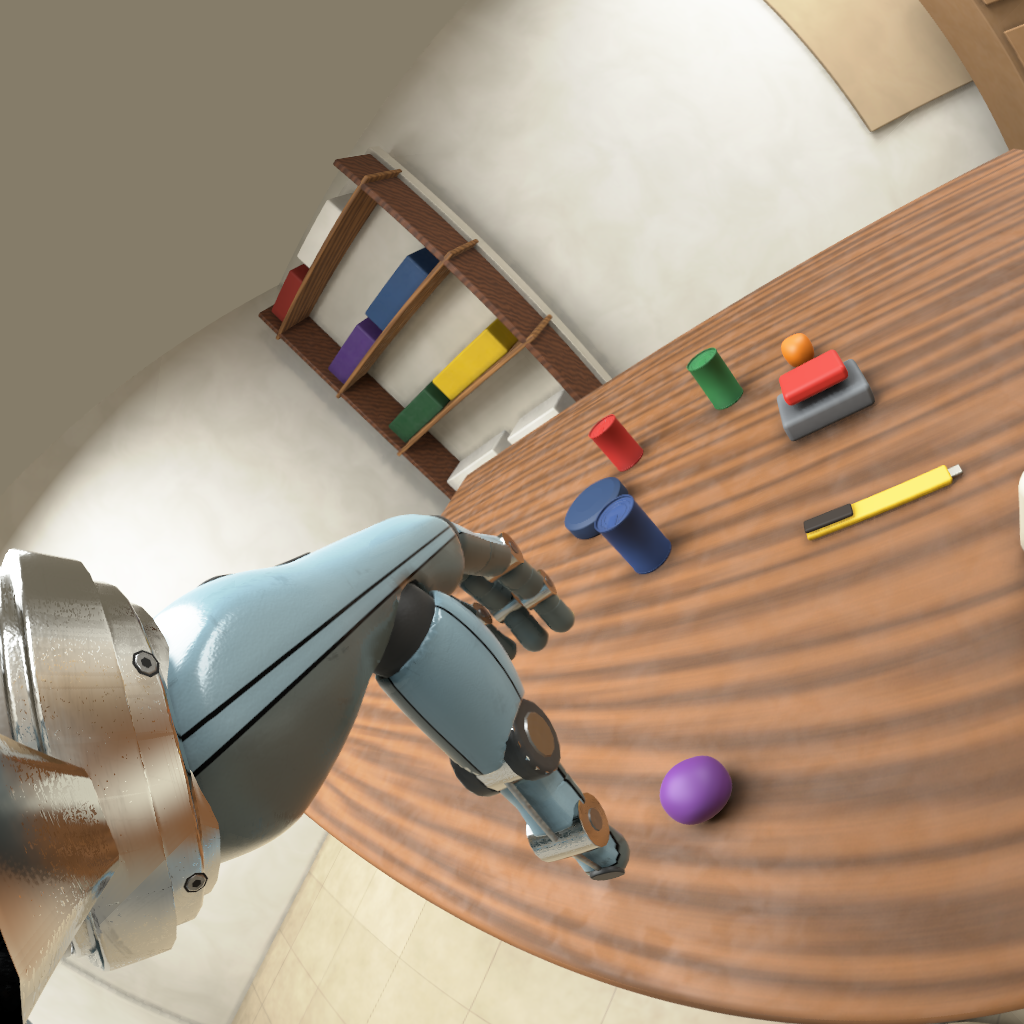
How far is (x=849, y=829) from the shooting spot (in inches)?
8.29

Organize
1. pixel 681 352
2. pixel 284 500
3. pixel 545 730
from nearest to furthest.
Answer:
pixel 545 730
pixel 681 352
pixel 284 500

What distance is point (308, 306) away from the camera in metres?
2.764

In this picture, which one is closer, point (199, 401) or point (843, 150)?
point (843, 150)

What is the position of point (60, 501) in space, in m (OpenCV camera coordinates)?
(-2.504, -0.058, 1.682)

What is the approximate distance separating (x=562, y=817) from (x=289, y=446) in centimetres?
315.2

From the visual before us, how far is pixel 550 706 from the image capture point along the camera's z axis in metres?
0.565

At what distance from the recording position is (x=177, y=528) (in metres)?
2.161

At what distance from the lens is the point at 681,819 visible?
0.957ft

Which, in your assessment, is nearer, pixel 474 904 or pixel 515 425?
pixel 474 904

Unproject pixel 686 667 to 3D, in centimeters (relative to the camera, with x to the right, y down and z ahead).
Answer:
(18.7, 16.7, 45.1)

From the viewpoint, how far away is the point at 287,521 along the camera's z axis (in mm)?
2659

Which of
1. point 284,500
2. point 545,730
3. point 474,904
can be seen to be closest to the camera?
point 545,730

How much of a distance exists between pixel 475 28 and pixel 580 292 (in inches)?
69.16

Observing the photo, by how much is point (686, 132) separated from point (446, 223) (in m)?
1.381

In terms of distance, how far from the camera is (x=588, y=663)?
0.574 meters

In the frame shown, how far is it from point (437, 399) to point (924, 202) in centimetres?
265.2

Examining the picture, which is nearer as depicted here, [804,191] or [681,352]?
[681,352]

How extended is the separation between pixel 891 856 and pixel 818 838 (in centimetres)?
6.2

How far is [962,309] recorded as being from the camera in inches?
15.54

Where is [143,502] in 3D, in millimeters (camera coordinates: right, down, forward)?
(-2110, -54, 2053)

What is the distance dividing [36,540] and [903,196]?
490.6cm

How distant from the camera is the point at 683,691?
0.431 m
